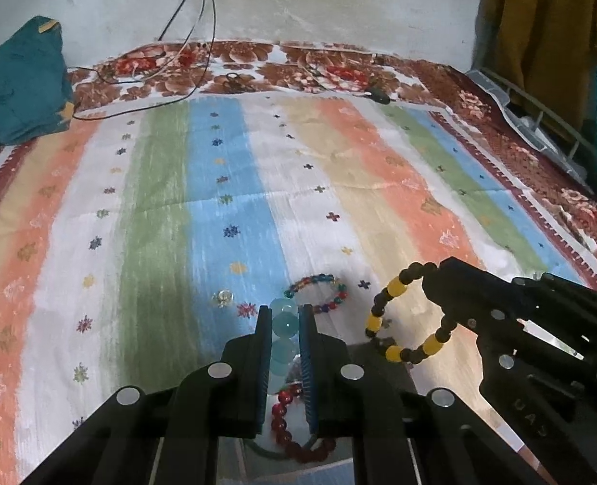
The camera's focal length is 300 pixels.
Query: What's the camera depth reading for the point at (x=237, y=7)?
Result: About 746 mm.
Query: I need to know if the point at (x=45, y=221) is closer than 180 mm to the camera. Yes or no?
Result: No.
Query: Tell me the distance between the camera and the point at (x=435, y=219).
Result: About 464 mm.
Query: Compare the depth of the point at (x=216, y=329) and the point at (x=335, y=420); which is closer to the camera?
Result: The point at (x=335, y=420).
